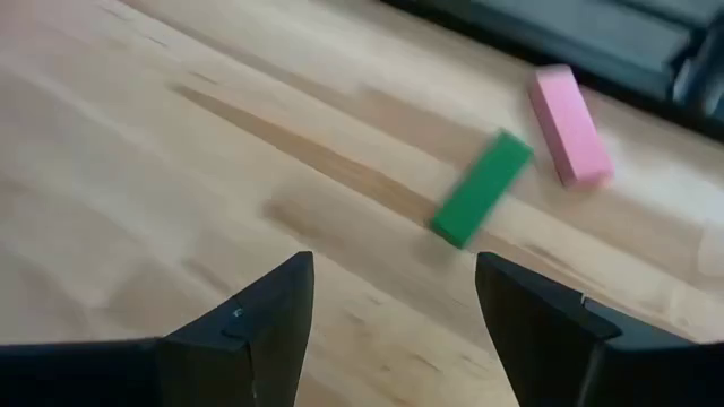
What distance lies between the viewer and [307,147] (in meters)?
0.244

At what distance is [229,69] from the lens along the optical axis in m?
0.269

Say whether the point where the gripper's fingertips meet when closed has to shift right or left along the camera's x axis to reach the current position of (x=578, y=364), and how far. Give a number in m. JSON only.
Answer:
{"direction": "right", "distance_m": 0.026}

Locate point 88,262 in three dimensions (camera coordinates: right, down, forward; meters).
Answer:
(-0.166, 0.035, 0.215)

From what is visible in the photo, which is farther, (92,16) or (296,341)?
(92,16)

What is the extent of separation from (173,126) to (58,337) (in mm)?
141

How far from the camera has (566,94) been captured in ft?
0.795

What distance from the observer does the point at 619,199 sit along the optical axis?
0.752ft

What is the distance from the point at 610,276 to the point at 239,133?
0.810 ft

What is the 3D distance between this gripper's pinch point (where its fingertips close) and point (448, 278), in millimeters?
110

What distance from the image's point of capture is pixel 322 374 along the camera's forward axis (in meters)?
0.192

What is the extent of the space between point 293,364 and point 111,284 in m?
0.182

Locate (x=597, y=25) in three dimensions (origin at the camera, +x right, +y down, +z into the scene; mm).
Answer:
(182, -142, 290)

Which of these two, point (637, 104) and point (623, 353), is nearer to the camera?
point (623, 353)

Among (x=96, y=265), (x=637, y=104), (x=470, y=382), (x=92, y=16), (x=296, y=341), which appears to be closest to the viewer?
(x=296, y=341)

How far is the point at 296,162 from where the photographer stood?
0.240 metres

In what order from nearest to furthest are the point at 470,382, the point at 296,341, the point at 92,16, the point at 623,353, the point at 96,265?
the point at 623,353 → the point at 296,341 → the point at 470,382 → the point at 96,265 → the point at 92,16

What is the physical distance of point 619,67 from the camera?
10.32 inches

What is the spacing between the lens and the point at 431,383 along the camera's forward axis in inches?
7.50

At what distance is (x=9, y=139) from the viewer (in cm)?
24.6

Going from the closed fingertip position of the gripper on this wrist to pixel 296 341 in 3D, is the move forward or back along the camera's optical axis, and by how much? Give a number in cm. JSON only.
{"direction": "back", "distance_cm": 2.3}

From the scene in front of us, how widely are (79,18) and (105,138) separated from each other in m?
0.121

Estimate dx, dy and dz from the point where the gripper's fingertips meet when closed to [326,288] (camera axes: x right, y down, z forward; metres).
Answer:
(-0.035, 0.030, 0.100)

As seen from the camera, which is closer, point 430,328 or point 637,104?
point 430,328

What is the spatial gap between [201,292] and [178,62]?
174mm

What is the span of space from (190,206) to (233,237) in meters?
0.036

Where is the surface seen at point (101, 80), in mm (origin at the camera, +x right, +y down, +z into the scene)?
(-196, -90, 265)
